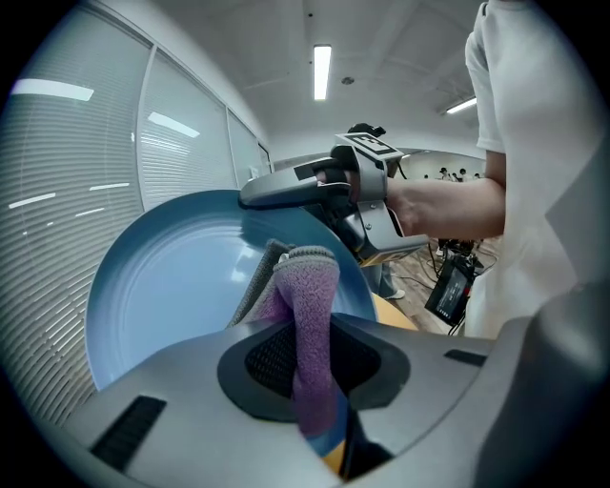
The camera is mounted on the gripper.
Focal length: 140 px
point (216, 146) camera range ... 108.0 cm.
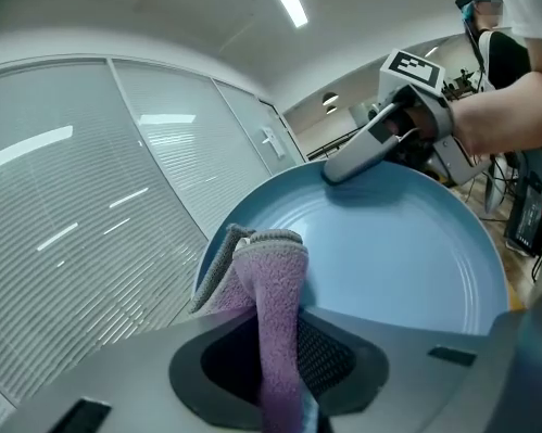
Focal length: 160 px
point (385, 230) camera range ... 12.9 cm.
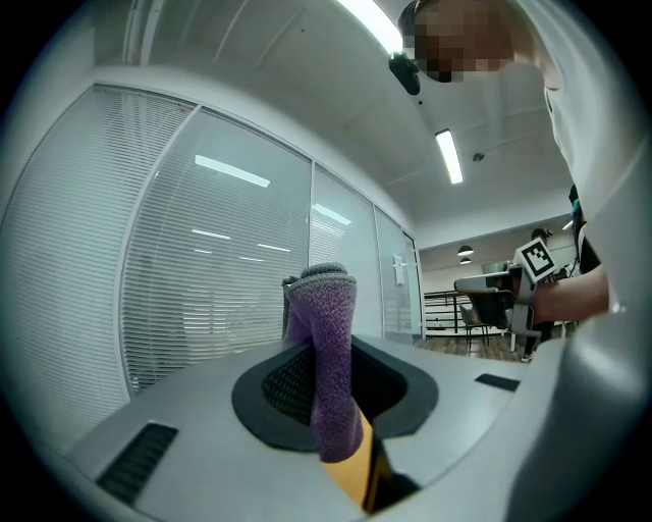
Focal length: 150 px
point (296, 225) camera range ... 112.8 cm.
